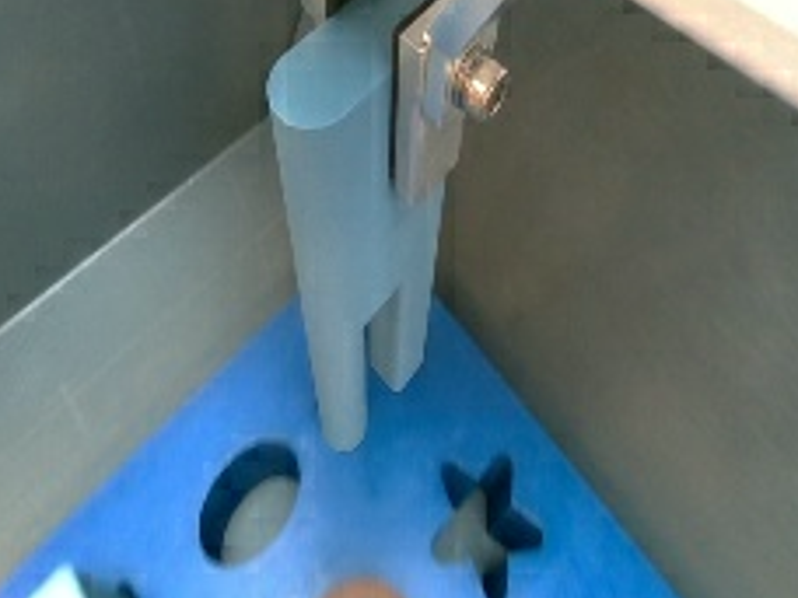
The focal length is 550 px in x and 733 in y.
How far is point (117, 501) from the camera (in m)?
0.23
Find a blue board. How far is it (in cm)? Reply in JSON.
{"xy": [376, 508], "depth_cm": 22.7}
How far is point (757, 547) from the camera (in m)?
0.23
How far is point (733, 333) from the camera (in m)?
0.23
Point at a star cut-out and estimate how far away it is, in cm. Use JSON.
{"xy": [484, 529], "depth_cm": 23.7}
